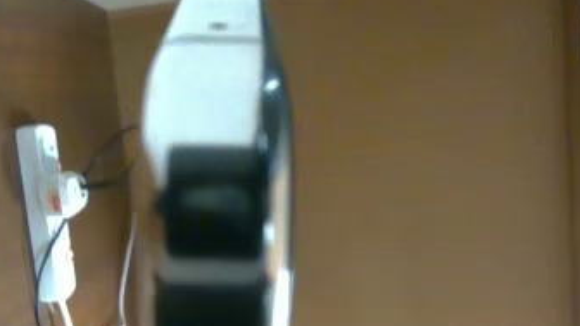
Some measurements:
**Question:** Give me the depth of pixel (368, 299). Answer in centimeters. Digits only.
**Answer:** 100.6

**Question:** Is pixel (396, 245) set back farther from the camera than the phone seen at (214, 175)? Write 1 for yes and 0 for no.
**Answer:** 1

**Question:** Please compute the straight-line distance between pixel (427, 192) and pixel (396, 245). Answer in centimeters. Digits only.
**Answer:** 10.6

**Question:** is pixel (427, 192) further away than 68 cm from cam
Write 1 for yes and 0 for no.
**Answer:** 1

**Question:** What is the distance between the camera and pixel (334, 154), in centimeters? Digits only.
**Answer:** 98.7

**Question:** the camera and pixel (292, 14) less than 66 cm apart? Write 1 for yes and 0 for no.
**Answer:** 0

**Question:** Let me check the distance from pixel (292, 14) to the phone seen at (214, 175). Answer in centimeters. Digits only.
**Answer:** 97.0

